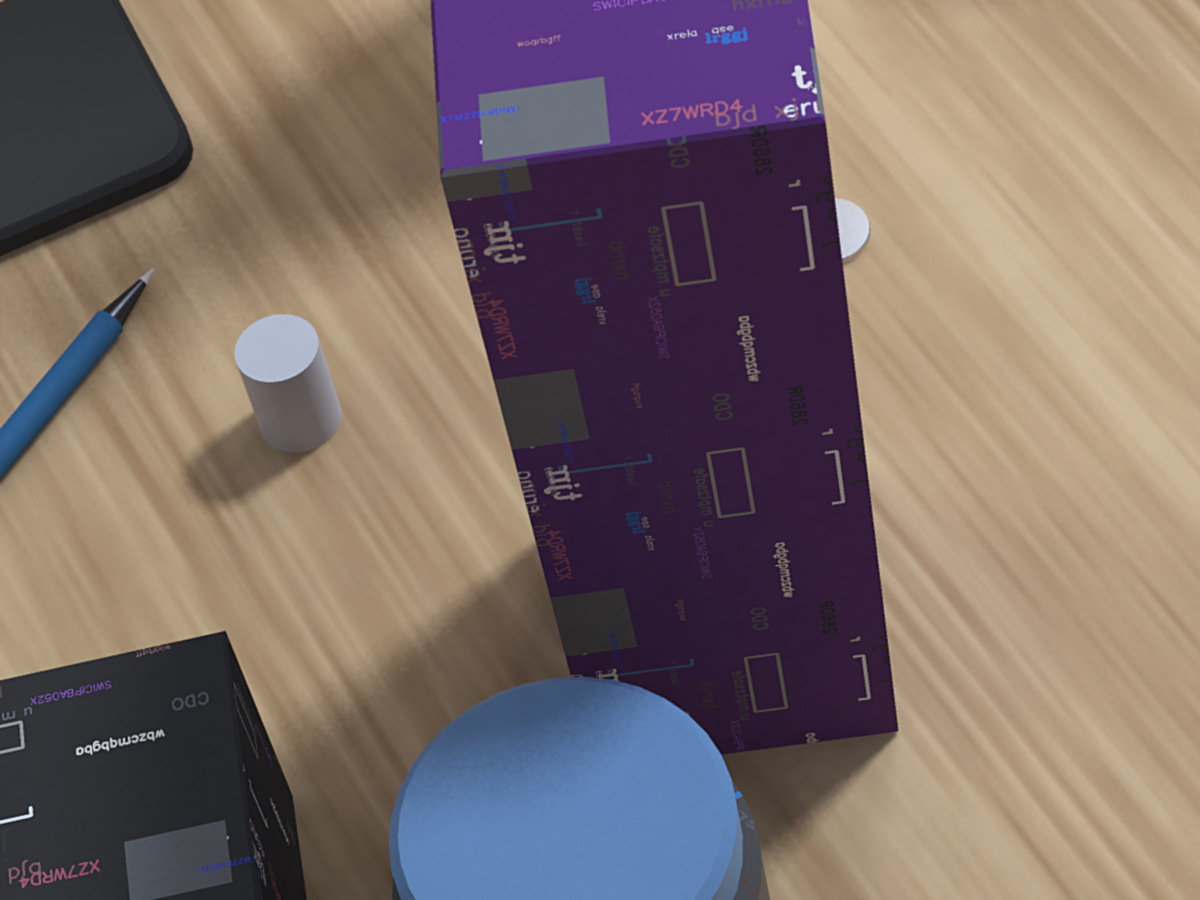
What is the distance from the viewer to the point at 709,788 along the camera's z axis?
0.605 metres

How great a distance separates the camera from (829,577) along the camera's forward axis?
668 mm

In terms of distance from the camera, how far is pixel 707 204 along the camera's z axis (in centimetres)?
57.6

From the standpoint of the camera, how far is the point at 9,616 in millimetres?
765

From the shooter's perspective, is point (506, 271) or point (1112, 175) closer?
point (506, 271)

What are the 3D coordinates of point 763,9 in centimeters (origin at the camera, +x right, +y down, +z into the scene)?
(2.8, -7.5, 57.7)

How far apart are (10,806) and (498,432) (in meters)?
0.168

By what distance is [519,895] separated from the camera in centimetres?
59.7

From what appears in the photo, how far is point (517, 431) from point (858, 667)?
0.360ft

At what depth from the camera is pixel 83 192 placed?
82.7cm

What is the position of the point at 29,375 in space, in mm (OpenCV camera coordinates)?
(-135, -18, 806)

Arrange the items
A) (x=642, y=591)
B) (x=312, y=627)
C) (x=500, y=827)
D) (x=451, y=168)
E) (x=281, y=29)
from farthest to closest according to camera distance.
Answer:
(x=281, y=29)
(x=312, y=627)
(x=642, y=591)
(x=500, y=827)
(x=451, y=168)

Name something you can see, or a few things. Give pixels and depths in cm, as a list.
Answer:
- cap [288,383]: 76.1 cm

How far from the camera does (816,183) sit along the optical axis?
0.573 m

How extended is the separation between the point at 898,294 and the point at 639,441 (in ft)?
0.566

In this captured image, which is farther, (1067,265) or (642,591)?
(1067,265)

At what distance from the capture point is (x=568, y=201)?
22.54 inches

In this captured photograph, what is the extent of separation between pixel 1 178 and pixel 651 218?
0.985ft
